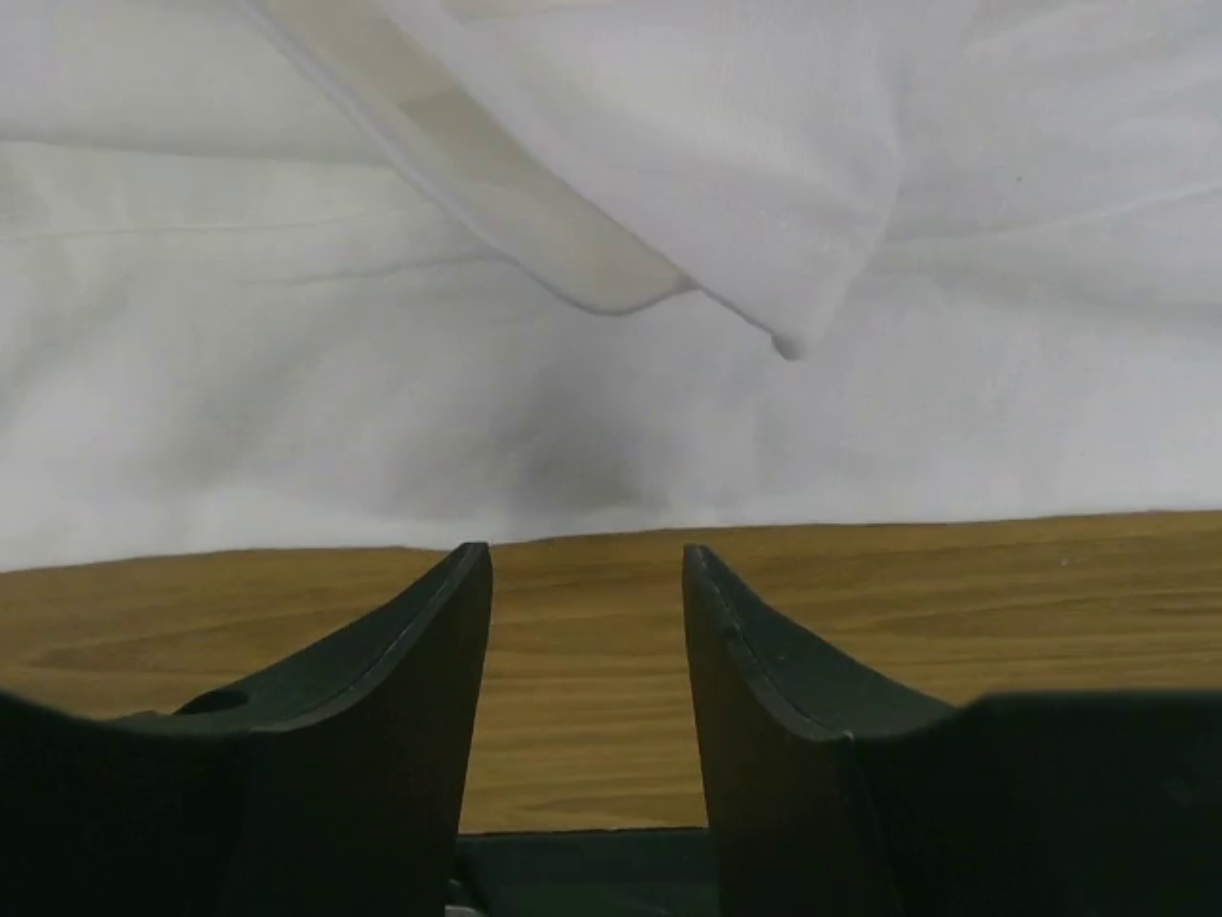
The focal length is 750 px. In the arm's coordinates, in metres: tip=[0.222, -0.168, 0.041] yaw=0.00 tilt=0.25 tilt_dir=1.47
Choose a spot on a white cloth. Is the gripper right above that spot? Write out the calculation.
White cloth: pixel (260, 348)
Spot straight below the gripper: (585, 480)
Offset right in the image ≈ -0.063 m
Offset up in the image ≈ 0.036 m
Image right, in the arm's axes = (cos(yaw), sin(yaw)) = (cos(0.00), sin(0.00)) = (1.000, 0.000)
Image up, in the arm's axes = (-sin(yaw), cos(yaw)) = (0.000, 1.000)
Move = offset right × image right + offset up × image up = -0.063 × (1.000, 0.000) + 0.036 × (0.000, 1.000) = (-0.063, 0.036) m
New position = tip + move = (0.222, -0.168) + (-0.063, 0.036) = (0.159, -0.132) m
Length of the move = √((-0.063)² + 0.036²) = 0.073 m
Lined up (within 0.02 m)? 0.073 ≥ 0.02, so no
